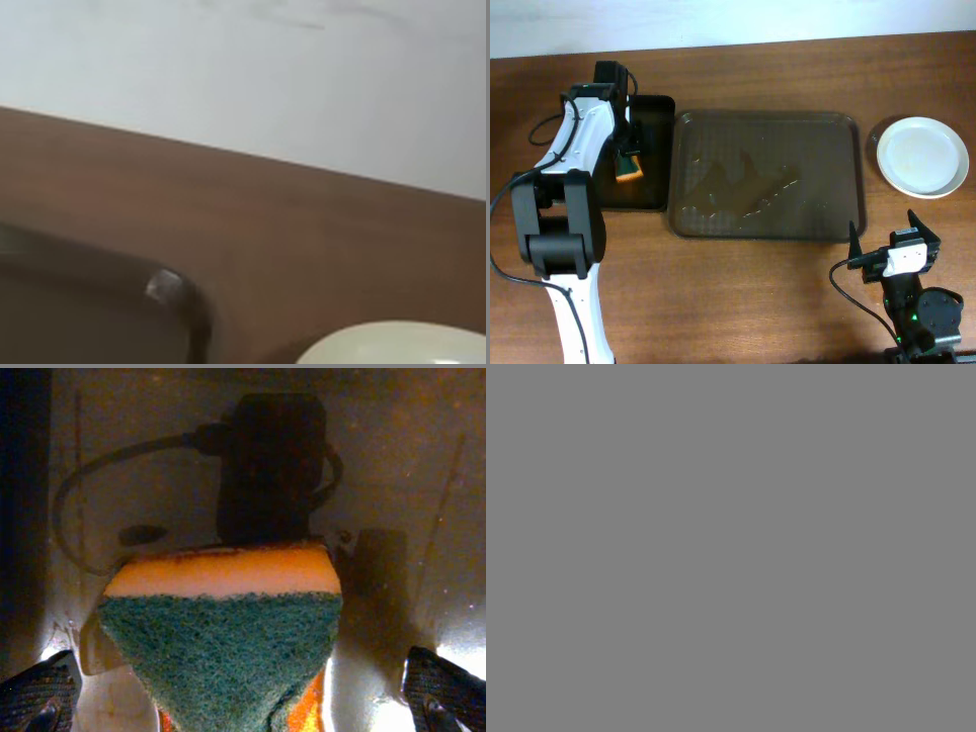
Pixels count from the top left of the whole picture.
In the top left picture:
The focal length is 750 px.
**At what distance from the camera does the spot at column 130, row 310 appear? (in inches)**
15.7 inches

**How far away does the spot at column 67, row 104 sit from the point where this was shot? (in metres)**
0.614 metres

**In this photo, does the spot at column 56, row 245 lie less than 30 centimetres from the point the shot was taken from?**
no

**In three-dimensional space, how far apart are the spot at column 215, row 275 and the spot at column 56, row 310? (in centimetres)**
11.0 centimetres

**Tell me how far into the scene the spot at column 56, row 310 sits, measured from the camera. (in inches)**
15.1 inches

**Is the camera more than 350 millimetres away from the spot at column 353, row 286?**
yes

